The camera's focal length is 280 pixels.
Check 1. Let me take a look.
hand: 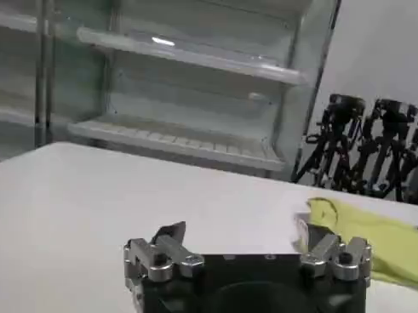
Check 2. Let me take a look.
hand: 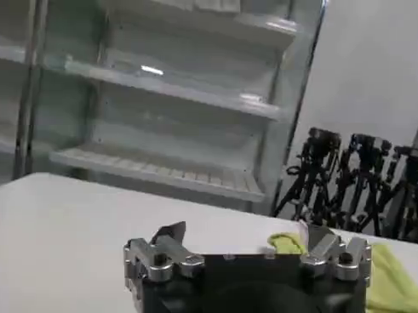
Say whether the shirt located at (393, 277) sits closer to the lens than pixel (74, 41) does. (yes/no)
Yes
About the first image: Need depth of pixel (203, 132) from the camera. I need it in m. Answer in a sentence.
The range from the camera to pixel (203, 132) is 1.46 metres.
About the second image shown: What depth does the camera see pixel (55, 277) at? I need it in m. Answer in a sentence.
Pixel (55, 277) appears at a camera distance of 0.37 metres.
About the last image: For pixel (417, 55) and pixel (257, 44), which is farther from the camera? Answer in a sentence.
Between pixel (257, 44) and pixel (417, 55), the one that lies farther from the camera is pixel (417, 55).
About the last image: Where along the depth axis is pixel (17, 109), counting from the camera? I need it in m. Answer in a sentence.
In camera coordinates, pixel (17, 109) has a depth of 1.47 metres.
